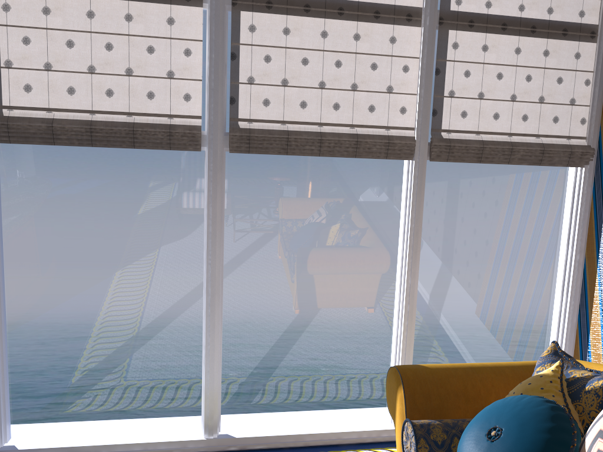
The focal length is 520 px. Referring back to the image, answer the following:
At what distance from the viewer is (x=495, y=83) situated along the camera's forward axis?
3929 millimetres

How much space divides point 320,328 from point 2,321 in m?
22.8

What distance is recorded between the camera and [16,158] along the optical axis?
890 inches

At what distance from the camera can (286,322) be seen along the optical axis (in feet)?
83.9

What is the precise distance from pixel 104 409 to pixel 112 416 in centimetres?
52

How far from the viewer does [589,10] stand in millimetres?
3979

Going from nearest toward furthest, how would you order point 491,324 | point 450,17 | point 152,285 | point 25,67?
point 25,67, point 450,17, point 152,285, point 491,324

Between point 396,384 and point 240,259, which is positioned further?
point 240,259

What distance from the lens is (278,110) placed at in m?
3.68

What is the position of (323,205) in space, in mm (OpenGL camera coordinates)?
(551, 1318, -26603)

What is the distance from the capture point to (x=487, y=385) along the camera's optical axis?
248 cm

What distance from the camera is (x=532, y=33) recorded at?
12.9ft

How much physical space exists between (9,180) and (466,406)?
79.7 feet

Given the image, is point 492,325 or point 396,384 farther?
point 492,325

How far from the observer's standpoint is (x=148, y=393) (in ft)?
78.1

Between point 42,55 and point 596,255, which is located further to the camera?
point 596,255

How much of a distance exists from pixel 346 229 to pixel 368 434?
22635 millimetres

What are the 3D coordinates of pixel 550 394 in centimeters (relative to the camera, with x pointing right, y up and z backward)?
(92, -63, -201)

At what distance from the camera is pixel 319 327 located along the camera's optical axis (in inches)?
1019

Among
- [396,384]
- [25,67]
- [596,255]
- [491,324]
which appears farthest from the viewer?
[491,324]

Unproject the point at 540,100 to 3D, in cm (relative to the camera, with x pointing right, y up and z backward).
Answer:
(175, 101, -401)

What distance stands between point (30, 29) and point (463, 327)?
85.6 ft

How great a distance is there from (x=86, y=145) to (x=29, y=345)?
2171 centimetres
